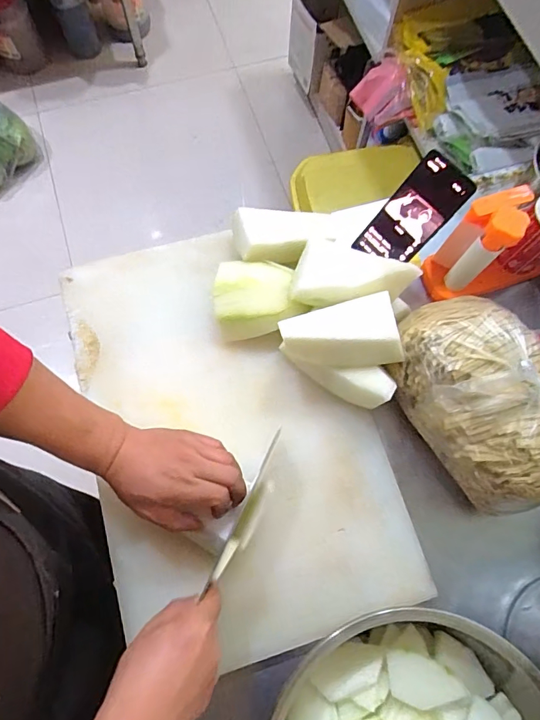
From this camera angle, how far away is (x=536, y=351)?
1.654 feet

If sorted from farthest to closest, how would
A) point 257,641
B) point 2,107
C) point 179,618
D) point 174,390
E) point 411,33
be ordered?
point 2,107 → point 411,33 → point 174,390 → point 257,641 → point 179,618

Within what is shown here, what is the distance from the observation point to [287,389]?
578 mm

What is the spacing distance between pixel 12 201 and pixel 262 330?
1.417 m

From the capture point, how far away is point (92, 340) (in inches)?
23.24

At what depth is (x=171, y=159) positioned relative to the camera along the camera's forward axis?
1820 millimetres

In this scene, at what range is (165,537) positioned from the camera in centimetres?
51.8

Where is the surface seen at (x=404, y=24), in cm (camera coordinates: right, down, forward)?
(30.7, -76.8, 102.7)

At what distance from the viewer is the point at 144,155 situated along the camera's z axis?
180.8 cm

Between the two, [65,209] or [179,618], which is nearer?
[179,618]

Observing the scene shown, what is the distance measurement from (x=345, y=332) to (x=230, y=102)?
1544mm

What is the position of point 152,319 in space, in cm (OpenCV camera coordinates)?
(-15.7, -5.4, 60.0)

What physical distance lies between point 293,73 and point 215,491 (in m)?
1.639

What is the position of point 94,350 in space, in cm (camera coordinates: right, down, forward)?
(-23.0, -1.2, 58.6)

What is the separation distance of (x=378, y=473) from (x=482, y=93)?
0.900 m

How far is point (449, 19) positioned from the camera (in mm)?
978

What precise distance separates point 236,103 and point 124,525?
1663mm

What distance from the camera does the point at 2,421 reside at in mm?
398

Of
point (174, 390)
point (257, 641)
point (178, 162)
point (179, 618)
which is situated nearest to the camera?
point (179, 618)

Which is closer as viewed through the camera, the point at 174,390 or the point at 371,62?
the point at 174,390

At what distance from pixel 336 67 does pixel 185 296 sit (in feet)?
3.962

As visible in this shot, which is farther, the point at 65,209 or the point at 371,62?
the point at 65,209

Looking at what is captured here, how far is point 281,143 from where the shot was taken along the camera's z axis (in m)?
1.715
